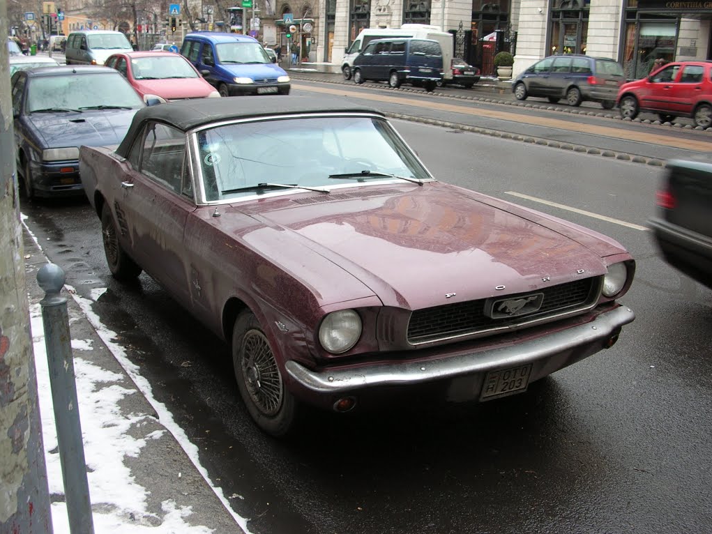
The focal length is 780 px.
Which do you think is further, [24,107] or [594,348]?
[24,107]

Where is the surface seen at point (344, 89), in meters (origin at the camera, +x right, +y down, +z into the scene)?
(-0.45, -6.67, 29.48)

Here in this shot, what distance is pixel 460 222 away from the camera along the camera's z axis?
14.1ft

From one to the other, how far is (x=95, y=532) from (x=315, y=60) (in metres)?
58.9

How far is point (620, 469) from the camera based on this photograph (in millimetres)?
3737

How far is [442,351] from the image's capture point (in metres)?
3.52

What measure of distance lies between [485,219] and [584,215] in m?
5.04

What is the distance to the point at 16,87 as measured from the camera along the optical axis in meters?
10.9

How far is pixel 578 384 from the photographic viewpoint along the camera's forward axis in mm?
4669

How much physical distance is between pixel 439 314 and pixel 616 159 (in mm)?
11106

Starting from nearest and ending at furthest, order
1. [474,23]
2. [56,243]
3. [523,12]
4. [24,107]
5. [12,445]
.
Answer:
[12,445] < [56,243] < [24,107] < [523,12] < [474,23]

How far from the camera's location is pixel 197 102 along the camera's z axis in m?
5.44

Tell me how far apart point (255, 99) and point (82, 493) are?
11.3 ft

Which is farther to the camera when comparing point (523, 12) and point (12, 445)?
point (523, 12)

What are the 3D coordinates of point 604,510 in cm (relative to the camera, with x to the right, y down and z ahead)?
(108, 106, 341)

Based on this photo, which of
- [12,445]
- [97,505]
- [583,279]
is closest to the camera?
[12,445]

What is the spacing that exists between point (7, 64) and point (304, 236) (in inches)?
80.6

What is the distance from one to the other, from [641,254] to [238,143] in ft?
14.4

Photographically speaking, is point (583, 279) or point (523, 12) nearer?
point (583, 279)

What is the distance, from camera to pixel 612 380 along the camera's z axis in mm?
4727

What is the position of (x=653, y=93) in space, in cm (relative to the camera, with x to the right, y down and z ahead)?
(817, -477, 2158)

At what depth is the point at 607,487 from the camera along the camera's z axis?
359 cm

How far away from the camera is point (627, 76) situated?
33849 mm
